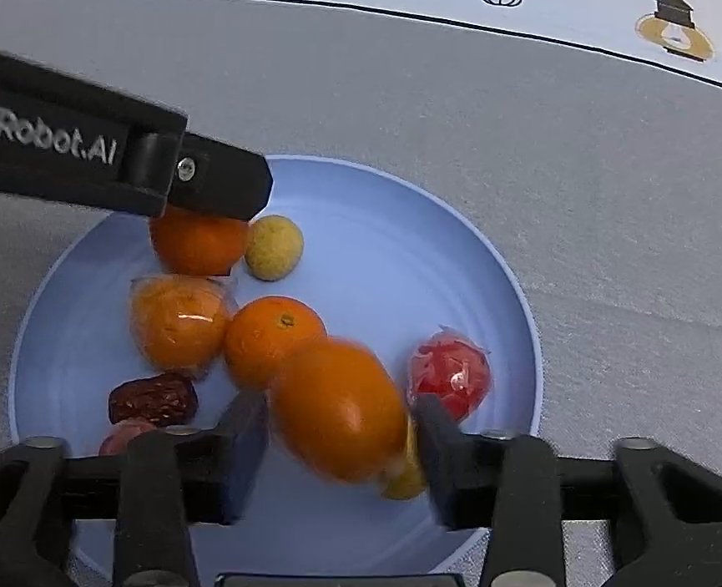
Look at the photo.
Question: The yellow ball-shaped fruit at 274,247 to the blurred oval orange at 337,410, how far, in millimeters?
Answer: Around 137 millimeters.

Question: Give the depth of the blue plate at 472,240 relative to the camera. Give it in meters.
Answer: Depth: 0.258 meters.

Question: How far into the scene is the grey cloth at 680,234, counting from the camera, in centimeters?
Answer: Its depth is about 29.6 centimeters.

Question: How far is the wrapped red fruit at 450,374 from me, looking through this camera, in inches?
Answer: Roughly 8.6 inches from the viewpoint.

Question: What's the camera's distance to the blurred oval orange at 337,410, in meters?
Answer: About 0.136 meters from the camera.

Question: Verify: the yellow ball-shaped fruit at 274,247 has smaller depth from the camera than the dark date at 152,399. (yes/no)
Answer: no

